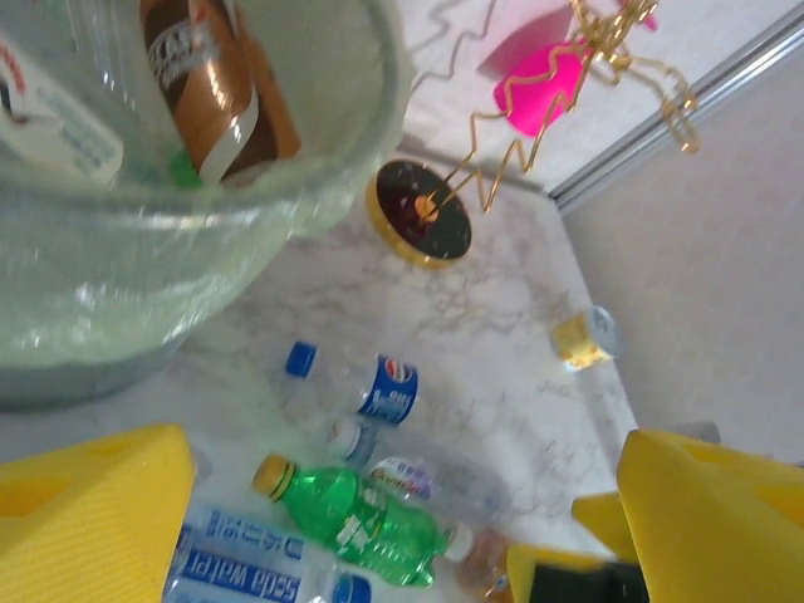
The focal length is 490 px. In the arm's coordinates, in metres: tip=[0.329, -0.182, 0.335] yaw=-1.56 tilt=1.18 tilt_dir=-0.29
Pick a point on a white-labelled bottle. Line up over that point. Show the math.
White-labelled bottle: pixel (50, 118)
Where the gripper would land: (124, 559)
Error right in the picture: about -0.102 m
Error up in the picture: about 0.140 m
Picture right, in the arm's axes = (cos(yaw), sin(yaw)) = (cos(-1.56), sin(-1.56)) = (0.011, -1.000)
Picture up, in the arm's axes = (-sin(yaw), cos(yaw)) = (1.000, 0.011)
Move = error right * picture right + error up * picture up = -0.102 * (0.011, -1.000) + 0.140 * (1.000, 0.011) = (0.139, 0.104) m
Goal = tip + move = (0.329, -0.182) + (0.139, 0.104) = (0.468, -0.078) m
Length of the move = sqrt(0.139^2 + 0.104^2) = 0.174 m
Lined up before the move (within 0.02 m)? 0.174 >= 0.02, so no
